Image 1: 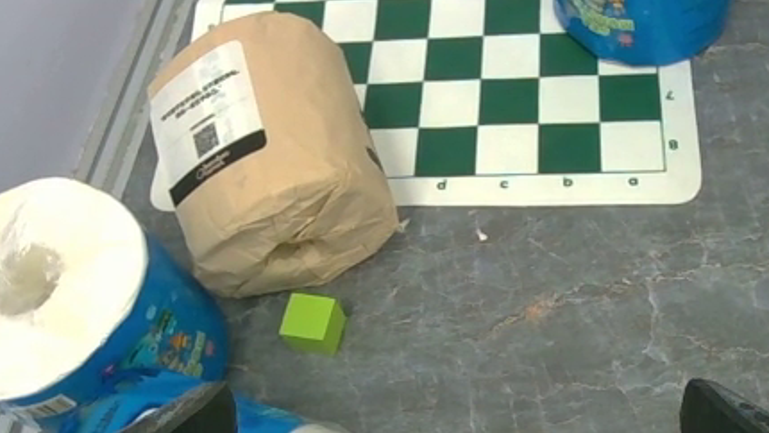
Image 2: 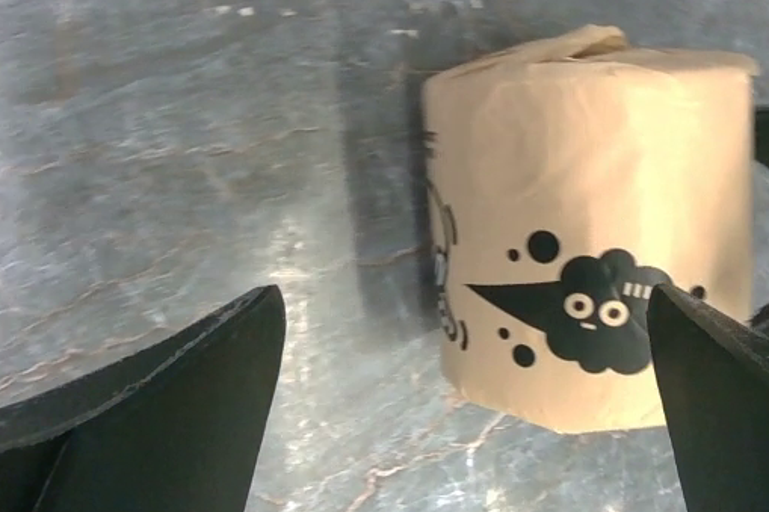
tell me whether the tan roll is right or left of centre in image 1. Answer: left
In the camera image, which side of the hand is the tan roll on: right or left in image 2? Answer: right
